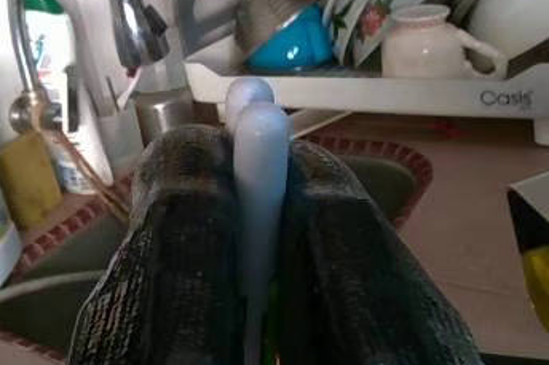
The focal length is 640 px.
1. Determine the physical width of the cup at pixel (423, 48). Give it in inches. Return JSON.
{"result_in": 4.0}
